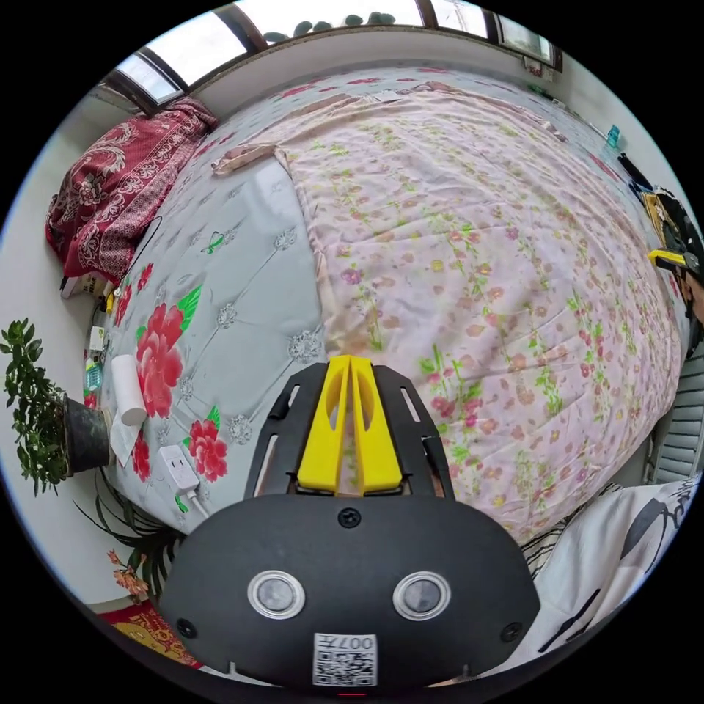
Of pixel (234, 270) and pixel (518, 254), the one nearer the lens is pixel (518, 254).
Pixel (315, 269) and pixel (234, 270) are 12 centimeters apart.
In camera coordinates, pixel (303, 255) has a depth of 20 centimeters.
